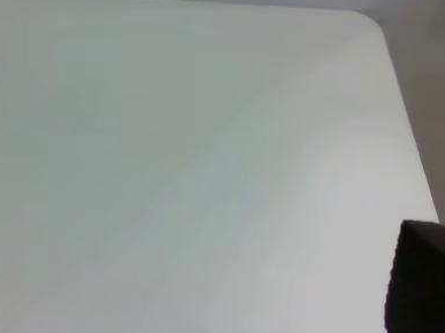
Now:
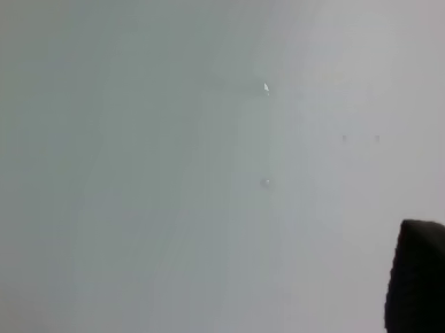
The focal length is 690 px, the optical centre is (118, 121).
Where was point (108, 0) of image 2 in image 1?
[106, 225]
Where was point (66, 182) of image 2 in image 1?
out of view
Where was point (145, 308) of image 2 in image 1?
out of view
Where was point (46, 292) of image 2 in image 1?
out of view
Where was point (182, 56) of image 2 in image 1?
[171, 302]
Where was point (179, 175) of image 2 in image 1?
out of view
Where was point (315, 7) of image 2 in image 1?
[303, 263]
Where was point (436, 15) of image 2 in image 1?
hidden
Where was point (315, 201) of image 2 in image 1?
out of view
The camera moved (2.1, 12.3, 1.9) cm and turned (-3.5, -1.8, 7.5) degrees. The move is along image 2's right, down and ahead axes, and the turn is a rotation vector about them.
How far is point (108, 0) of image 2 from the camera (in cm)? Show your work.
In image 1: (106, 225)
Lens distortion: small
Without the rotation = (106, 225) rotated by (3.5, 1.8, -7.5) degrees = (138, 182)
Shift in y = 182 - 0 = 182 px
Pixels from centre = 182 - 121 = 61 px
Depth = (focal length * move down - pixels from centre * move ahead) / shift = (690 * 12.3 - 61 * 1.9) / 182 = (8487 - 115.9) / 182 = 8371.1 / 182 = 46.0 cm
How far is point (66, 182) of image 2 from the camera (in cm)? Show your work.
In image 1: out of view, so can't triangulate
Depth by eye ~ 37.8 cm
